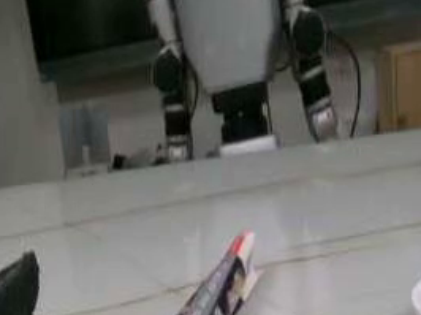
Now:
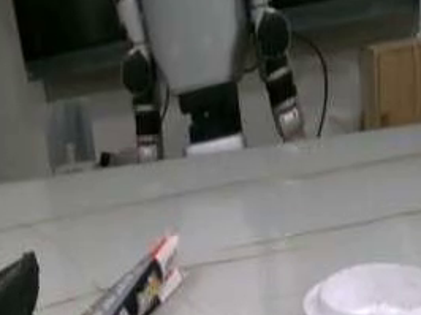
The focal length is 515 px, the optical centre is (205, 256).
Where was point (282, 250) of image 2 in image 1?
[355, 248]
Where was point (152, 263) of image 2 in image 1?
[236, 261]
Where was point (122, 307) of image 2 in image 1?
[216, 306]
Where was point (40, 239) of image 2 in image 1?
[89, 239]
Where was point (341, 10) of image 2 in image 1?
[357, 11]
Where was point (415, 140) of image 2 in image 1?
out of view
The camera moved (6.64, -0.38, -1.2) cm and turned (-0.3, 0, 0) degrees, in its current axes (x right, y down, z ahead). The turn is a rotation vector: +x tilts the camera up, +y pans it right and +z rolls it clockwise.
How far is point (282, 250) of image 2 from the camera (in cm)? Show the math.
In image 1: (355, 248)
Lens distortion: small
With the camera's turn undone = (355, 248) rotated by (0.3, 0, 0) degrees = (355, 245)
Parallax in x = 355 − 282 = 73 px
Pixels from centre = 355 − 205 = 150 px
Depth = (focal length × move right − pixels from centre × move ahead) / parallax = (515 × 6.64 − 150 × (-1.2)) / 73 = (3419.6 − (-180)) / 73 = 3599.6 / 73 = 49.3 cm
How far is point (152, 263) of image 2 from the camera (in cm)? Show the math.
In image 1: (236, 261)
Lens distortion: small
With the camera's turn undone = (236, 261) rotated by (0.3, 0, 0) degrees = (236, 258)
Parallax in x = 236 − 152 = 84 px
Pixels from centre = 236 − 205 = 31 px
Depth = (focal length × move right − pixels from centre × move ahead) / parallax = (515 × 6.64 − 31 × (-1.2)) / 84 = (3419.6 − (-37.2)) / 84 = 3456.8 / 84 = 41.2 cm
